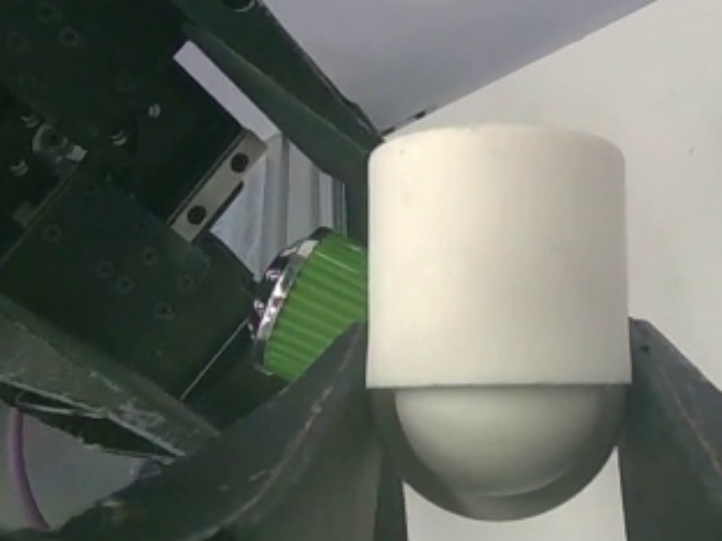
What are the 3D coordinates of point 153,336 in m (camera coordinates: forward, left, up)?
(0.257, 0.055, -0.018)

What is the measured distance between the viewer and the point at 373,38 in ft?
2.462

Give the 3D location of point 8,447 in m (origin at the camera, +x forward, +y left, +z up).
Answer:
(0.710, 0.252, -0.128)

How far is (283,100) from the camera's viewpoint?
22.6 centimetres

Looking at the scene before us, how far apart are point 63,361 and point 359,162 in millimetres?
80

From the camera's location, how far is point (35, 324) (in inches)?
8.39

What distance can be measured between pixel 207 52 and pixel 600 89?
0.439 m

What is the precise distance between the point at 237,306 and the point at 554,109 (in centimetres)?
41.9

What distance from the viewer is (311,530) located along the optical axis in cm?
9.7

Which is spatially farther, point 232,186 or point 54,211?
point 232,186

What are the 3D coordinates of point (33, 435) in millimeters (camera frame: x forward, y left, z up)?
(706, 234, -119)

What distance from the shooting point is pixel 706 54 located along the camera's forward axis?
575 millimetres

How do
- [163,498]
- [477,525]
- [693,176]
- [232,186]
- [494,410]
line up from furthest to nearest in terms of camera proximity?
[693,176], [477,525], [232,186], [494,410], [163,498]

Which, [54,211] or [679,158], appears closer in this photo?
[54,211]

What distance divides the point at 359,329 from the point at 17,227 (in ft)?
0.436

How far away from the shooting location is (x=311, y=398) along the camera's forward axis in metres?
0.111

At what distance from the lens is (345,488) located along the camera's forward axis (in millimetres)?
116

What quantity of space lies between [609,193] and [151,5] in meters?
0.155

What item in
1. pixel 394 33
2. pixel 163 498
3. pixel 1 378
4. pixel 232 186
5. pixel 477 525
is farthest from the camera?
pixel 394 33

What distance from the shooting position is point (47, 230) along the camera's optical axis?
9.30 inches

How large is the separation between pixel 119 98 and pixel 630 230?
1.164 feet

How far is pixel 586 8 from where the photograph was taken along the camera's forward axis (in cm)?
72.8

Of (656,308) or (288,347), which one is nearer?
(288,347)
